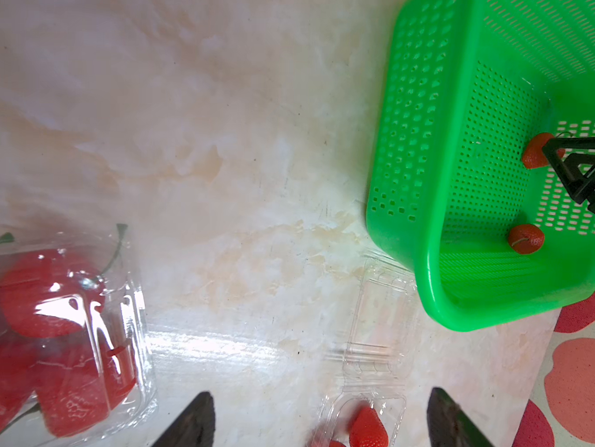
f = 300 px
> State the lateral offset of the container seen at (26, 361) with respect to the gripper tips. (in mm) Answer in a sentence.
The off-center distance of the container seen at (26, 361) from the gripper centerline is 128 millimeters left.
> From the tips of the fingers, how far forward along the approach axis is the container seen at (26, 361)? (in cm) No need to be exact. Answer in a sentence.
Along the tool axis, the container seen at (26, 361) sits beyond the tool tip by 3 centimeters.
